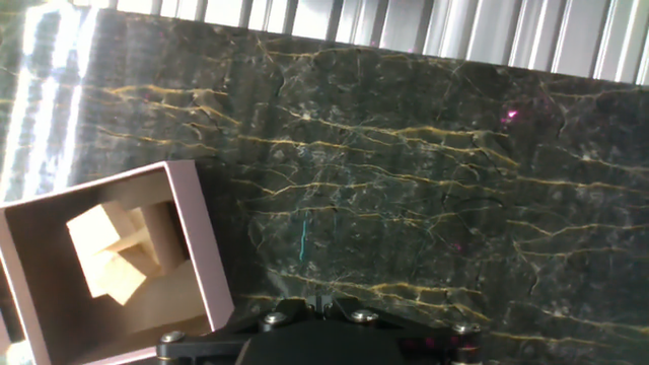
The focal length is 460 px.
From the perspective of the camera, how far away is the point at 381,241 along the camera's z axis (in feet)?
1.398

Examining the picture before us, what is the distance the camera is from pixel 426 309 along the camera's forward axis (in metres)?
0.429

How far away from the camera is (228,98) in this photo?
0.419 meters

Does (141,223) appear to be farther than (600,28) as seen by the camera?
No

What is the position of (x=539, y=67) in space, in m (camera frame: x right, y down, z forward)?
(0.193, -0.101, 0.418)

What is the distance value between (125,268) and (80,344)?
0.136m

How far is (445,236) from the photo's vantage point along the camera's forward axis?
0.426 meters

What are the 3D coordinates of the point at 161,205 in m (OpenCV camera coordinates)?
(-0.148, 0.024, 0.410)

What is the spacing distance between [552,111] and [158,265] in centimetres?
36.7

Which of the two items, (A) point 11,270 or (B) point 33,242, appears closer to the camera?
(A) point 11,270

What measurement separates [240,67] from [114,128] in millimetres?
129

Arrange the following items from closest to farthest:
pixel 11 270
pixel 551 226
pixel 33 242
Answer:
pixel 11 270, pixel 33 242, pixel 551 226

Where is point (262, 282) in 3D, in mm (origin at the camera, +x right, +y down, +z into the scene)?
(-61, 97, 428)

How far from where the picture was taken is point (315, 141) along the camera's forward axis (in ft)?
1.380

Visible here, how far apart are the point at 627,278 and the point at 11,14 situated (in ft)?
2.016

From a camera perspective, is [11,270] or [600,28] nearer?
[11,270]

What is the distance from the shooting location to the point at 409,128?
1.379 feet

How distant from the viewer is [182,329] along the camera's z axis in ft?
1.363

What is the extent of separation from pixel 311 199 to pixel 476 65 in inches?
7.61

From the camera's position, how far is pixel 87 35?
1.364 feet

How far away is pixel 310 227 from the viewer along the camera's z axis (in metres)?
0.425

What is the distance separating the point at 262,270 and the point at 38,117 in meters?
0.247

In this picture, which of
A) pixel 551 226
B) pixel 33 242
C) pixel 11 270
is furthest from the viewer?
pixel 551 226
